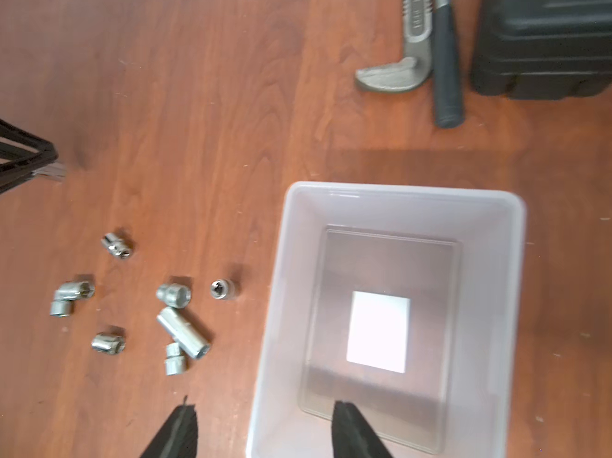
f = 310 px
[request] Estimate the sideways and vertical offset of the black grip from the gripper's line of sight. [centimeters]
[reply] right: 12.2 cm, up: 9.1 cm
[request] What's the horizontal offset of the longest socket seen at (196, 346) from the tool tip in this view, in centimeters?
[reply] left: 5.9 cm
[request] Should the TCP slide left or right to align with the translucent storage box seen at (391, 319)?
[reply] right
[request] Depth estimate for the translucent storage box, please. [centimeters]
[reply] 21.1 cm
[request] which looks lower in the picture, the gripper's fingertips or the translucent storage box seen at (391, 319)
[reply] the gripper's fingertips
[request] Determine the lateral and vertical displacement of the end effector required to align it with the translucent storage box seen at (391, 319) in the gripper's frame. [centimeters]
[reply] right: 8.2 cm, down: 4.7 cm
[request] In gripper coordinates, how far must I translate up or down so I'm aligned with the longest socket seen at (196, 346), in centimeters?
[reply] down: 9.1 cm
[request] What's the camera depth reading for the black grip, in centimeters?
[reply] 21.5 cm
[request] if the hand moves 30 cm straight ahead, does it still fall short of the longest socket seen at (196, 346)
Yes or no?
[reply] no
